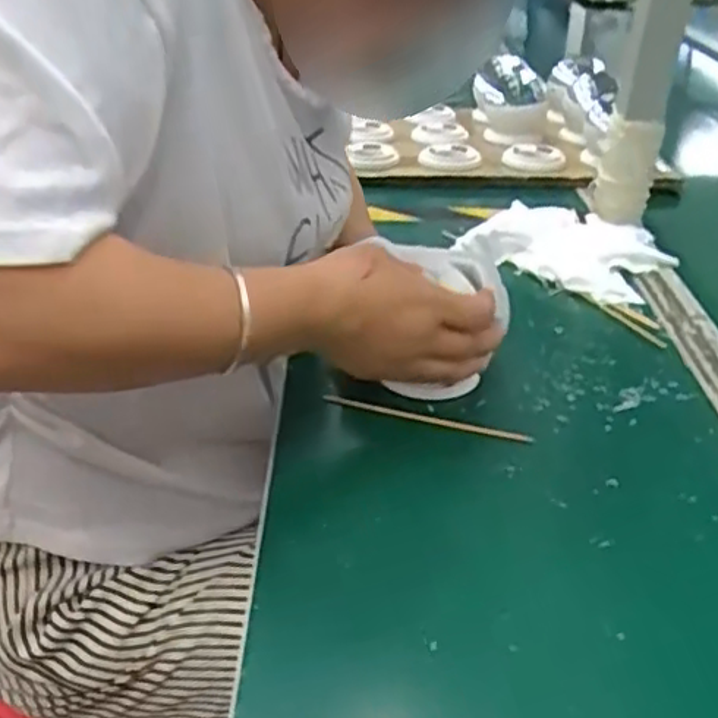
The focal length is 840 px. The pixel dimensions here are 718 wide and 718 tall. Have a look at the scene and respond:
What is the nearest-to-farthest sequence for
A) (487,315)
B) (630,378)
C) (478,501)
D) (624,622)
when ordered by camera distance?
(624,622) < (478,501) < (487,315) < (630,378)

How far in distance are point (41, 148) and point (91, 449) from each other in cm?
25.8

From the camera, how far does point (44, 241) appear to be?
1.188 feet

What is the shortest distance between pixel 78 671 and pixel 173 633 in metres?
0.08

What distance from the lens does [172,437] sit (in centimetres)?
60.7

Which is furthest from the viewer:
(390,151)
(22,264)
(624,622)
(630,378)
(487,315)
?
(390,151)

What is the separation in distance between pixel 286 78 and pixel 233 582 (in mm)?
368

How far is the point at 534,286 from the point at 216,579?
1.287 ft

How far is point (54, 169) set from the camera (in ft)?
1.22

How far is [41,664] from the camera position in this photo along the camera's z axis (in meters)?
0.59

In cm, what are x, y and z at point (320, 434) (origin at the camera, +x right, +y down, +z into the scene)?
(-2.7, 5.2, 57.4)

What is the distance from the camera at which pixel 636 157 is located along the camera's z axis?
0.89 metres

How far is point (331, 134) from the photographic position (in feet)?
2.22

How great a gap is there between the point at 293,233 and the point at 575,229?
0.40 metres

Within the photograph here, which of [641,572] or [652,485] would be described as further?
[652,485]

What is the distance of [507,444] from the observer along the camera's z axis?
0.56 m

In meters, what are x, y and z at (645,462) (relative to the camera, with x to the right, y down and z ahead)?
(0.179, 0.066, 0.547)

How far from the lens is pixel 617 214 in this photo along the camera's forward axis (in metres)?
0.94

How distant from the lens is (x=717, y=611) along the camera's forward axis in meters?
0.44

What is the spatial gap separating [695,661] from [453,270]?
1.004ft

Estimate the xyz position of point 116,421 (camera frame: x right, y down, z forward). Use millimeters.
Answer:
(-173, 44, 584)

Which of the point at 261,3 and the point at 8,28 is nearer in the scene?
the point at 8,28

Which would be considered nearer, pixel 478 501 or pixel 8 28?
pixel 8 28
